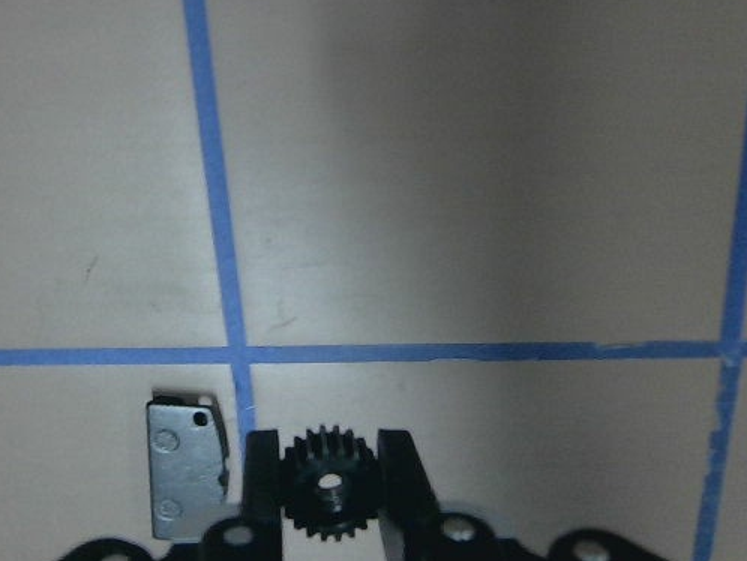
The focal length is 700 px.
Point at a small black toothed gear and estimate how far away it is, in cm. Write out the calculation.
Position in the image: (332, 471)
Endpoints: (328, 432), (336, 539)
Span in the image = sqrt((336 - 328)^2 + (539 - 432)^2) = 107 px
Real span ≈ 2.2 cm
Depth = focal length * real span / span in the image = 700 * 2.2 / 107 = 14.4 cm
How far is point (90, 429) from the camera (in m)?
0.401
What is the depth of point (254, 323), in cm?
37.0
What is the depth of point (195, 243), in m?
0.357
